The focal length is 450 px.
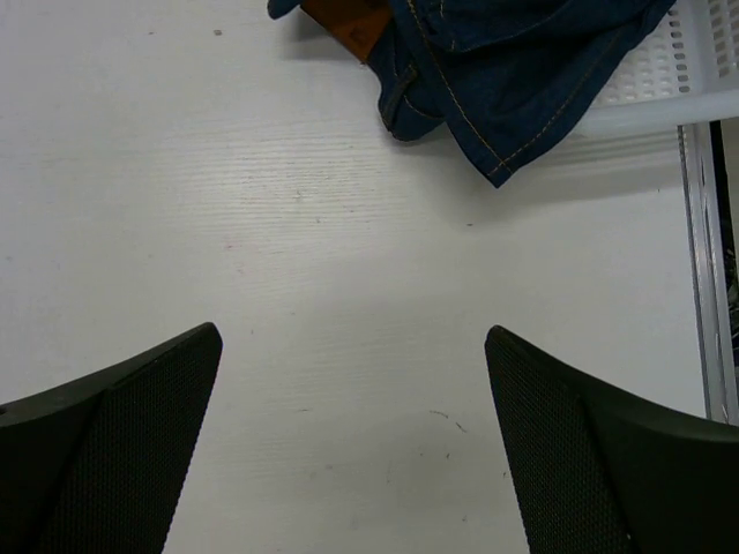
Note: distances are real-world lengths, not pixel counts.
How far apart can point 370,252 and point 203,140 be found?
0.546 feet

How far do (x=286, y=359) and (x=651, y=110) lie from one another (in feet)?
1.04

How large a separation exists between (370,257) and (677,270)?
0.878ft

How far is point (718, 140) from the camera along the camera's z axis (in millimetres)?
388

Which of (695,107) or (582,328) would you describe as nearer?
(695,107)

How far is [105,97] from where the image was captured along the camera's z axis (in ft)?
1.22

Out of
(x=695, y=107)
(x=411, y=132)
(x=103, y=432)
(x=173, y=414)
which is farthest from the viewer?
(x=411, y=132)

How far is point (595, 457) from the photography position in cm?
7.9

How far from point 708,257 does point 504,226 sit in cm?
18.3

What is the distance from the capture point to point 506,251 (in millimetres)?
383

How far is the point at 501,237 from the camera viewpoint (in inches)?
15.06

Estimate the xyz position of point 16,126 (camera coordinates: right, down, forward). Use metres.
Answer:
(-0.291, -0.130, 0.369)

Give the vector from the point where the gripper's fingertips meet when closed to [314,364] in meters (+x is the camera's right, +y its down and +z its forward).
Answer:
(-0.040, 0.050, 0.227)

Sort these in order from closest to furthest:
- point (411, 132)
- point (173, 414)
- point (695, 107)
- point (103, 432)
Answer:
point (103, 432), point (173, 414), point (695, 107), point (411, 132)

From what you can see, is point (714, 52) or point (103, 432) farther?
point (714, 52)

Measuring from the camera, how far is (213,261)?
0.37 metres

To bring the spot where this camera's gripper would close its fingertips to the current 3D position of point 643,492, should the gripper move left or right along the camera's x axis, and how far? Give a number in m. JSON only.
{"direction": "right", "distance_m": 0.046}

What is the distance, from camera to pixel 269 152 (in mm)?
375

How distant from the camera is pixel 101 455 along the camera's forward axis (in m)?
0.09

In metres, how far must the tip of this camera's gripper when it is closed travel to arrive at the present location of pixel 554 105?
0.22

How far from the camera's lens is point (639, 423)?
0.238ft

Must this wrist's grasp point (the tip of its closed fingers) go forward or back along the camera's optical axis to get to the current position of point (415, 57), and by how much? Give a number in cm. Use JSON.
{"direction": "forward", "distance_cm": 13.3}

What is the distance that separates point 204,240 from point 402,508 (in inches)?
10.96

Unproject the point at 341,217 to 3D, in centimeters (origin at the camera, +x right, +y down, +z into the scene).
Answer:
(-2.4, -5.5, 37.7)

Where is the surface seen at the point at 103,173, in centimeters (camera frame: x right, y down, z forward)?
(-22.1, -9.1, 37.1)

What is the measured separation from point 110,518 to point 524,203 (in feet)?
1.20
